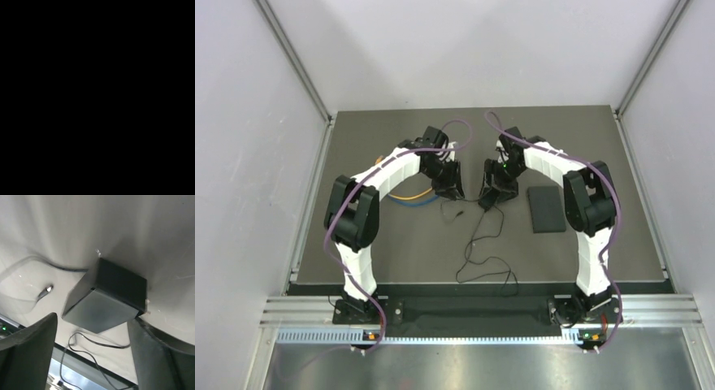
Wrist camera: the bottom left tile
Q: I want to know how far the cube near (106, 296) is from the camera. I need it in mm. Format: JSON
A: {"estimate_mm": 109}
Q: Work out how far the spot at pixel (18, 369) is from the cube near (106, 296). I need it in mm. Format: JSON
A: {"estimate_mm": 65}
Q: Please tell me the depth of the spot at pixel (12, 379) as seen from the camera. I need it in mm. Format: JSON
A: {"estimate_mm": 67}
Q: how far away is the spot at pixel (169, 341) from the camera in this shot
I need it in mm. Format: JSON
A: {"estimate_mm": 82}
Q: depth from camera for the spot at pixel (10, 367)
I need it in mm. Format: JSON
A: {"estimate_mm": 64}
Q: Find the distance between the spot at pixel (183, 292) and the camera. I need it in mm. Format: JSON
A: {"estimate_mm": 126}
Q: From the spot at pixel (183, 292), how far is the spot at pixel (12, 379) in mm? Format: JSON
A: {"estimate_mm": 126}
